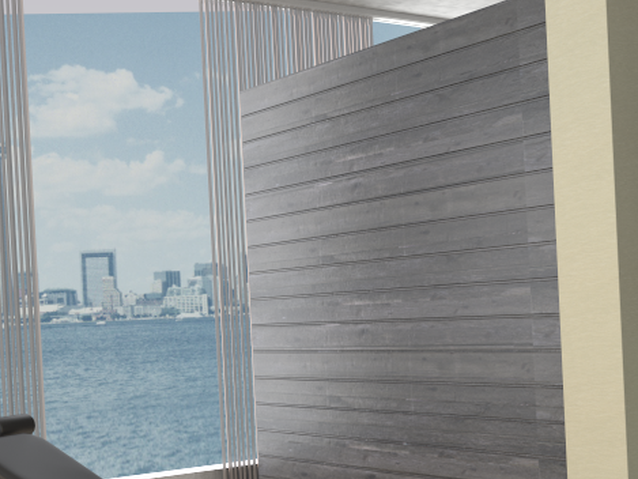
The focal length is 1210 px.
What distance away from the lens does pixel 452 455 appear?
4.62 metres

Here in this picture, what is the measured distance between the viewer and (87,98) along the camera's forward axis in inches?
1383

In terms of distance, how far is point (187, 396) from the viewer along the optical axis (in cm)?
3476

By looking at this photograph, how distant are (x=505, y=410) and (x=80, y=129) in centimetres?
3181

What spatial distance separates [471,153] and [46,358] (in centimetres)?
3143

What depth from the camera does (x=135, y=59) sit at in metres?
35.3

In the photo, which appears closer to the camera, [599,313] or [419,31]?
[599,313]

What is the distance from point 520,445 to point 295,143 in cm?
191

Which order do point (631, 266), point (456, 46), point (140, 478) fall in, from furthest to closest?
1. point (140, 478)
2. point (456, 46)
3. point (631, 266)

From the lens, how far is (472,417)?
14.8 feet

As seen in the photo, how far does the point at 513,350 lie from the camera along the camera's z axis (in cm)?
433

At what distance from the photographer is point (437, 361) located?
4.69 metres

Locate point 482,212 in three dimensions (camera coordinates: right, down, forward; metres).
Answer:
(0.61, -0.10, 4.47)

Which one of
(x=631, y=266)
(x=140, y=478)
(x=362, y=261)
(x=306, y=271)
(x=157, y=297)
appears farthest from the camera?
(x=157, y=297)

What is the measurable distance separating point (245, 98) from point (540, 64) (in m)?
2.05

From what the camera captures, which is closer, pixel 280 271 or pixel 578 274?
pixel 578 274

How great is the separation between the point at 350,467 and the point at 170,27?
3127cm

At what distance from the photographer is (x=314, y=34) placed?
6.81 metres

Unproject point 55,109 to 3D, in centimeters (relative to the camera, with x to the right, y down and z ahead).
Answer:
(-737, -361, 3508)

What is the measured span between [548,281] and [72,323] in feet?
104

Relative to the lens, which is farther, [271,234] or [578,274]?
[271,234]

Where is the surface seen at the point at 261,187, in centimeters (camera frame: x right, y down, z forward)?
(-27, -24, 580)

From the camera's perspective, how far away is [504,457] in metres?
4.36
